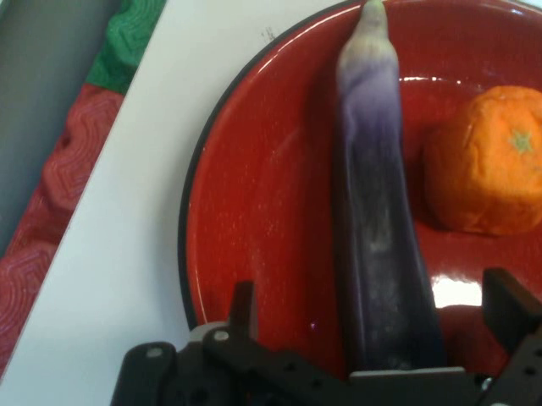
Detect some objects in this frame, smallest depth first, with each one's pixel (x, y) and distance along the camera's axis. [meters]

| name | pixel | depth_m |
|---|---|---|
| purple eggplant | [388, 315] | 0.203 |
| red plate | [257, 206] | 0.246 |

